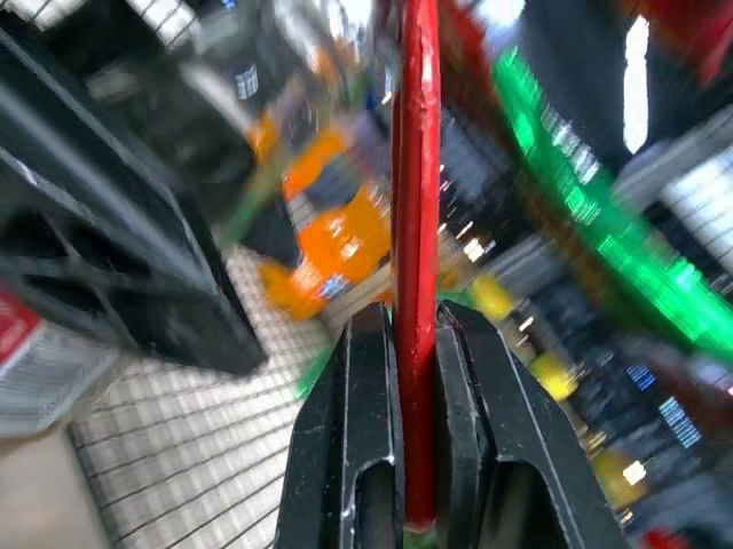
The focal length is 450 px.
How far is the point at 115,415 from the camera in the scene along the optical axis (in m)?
0.202

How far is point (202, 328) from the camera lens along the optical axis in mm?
73

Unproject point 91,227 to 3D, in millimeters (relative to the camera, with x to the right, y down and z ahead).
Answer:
(-38, -7, 63)

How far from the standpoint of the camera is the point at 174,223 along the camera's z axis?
76 millimetres

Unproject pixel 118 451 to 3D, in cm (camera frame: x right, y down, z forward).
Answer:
(-10.5, 7.7, 19.4)

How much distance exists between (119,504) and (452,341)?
0.174 m

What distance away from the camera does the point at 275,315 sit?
383 mm

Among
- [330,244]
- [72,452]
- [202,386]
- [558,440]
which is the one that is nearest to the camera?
[558,440]

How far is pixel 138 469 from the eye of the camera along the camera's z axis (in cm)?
19.6

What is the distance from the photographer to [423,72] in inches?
2.74

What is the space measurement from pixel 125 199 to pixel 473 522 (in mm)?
69

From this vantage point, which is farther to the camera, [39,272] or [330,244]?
[330,244]

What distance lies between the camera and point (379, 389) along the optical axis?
0.066m

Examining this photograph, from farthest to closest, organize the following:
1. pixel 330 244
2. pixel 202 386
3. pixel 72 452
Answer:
pixel 330 244 → pixel 202 386 → pixel 72 452

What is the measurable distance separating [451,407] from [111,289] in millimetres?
54

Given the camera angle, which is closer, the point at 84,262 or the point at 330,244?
the point at 84,262

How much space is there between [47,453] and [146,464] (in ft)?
0.146

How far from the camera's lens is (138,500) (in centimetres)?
18.7

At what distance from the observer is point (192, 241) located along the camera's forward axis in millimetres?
76

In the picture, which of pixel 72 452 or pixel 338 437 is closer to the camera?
pixel 338 437

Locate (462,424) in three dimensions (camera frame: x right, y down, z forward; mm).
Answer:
(14, 21, 62)
